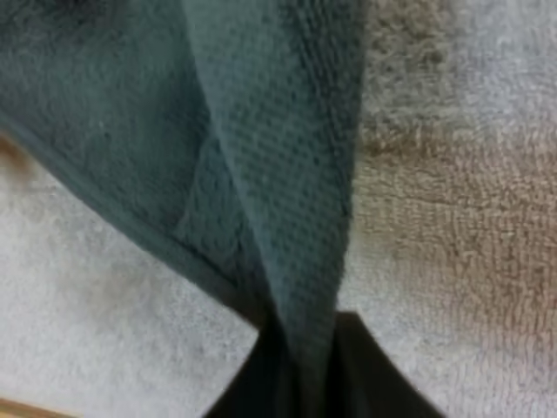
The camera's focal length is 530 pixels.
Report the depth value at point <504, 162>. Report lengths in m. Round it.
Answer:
0.17 m
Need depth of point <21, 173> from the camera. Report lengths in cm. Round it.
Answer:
24 cm
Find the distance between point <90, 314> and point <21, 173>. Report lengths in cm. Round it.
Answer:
7 cm
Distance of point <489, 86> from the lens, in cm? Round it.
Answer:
16 cm
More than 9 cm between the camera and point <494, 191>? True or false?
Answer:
true
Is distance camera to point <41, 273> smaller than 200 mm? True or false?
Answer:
false
